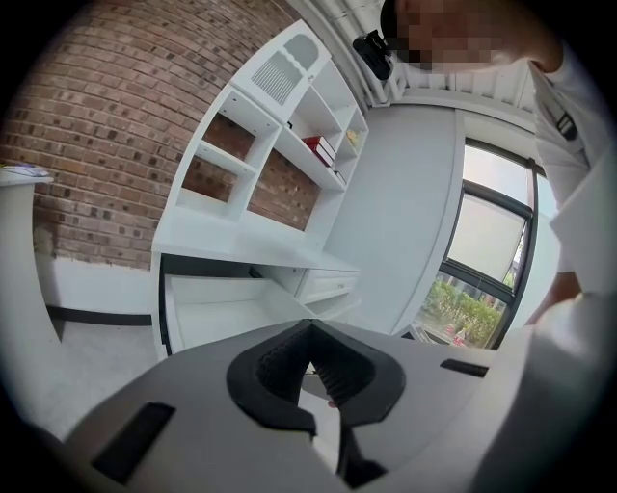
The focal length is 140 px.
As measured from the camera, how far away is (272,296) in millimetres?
489

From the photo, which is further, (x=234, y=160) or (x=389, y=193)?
(x=389, y=193)

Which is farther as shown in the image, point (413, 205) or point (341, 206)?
point (341, 206)

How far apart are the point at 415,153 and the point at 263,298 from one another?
1699 mm

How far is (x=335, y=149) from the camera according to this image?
86.0 centimetres

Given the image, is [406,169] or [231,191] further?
[406,169]

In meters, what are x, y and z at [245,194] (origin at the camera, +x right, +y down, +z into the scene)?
(-0.280, -0.234, 0.594)

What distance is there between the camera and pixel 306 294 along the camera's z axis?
1.676ft

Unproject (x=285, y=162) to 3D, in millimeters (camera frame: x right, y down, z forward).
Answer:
(-170, -630, 976)

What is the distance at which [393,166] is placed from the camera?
1.17 metres

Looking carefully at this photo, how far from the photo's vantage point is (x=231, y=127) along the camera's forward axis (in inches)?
24.52

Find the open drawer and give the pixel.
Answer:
(227, 313)

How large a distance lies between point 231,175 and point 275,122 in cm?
40.3

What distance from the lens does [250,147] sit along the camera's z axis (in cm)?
75.1

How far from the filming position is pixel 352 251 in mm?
1280

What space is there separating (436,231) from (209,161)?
5.121 feet

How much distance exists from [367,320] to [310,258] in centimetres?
89.9

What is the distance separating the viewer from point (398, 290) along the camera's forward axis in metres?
1.03
